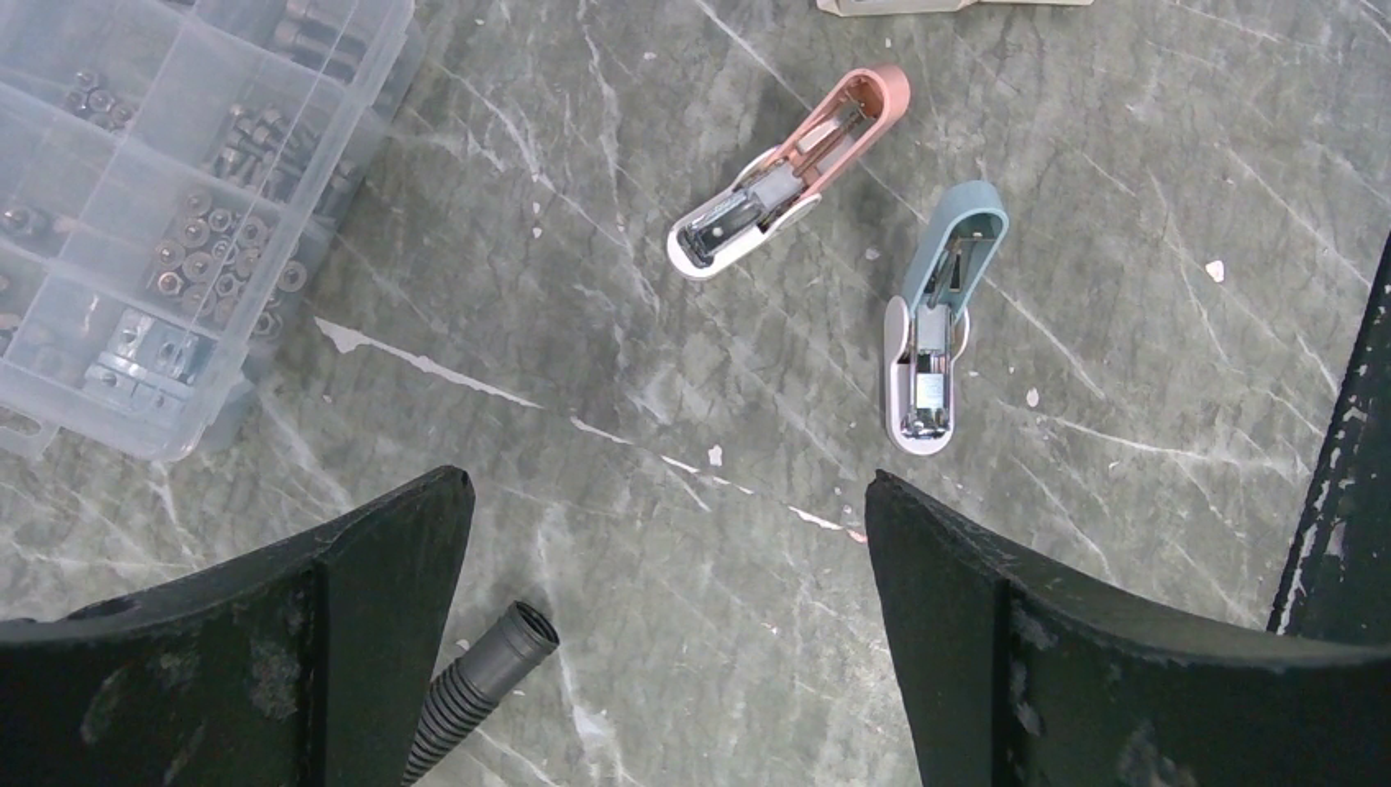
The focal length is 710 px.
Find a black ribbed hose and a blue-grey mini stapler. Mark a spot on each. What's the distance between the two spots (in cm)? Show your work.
Black ribbed hose: at (476, 681), depth ≈ 26.5 cm
Blue-grey mini stapler: at (924, 318), depth ≈ 28.8 cm
Difference in the image plane ≈ 22.4 cm
Depth difference = 28.8 − 26.5 = 2.3 cm
Total distance = √(difference in the image plane² + depth difference²) = √(22.4² + 2.3²) = 22.5 cm
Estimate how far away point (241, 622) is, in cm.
7.4
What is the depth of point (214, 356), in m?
0.255
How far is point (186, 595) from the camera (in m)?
0.081
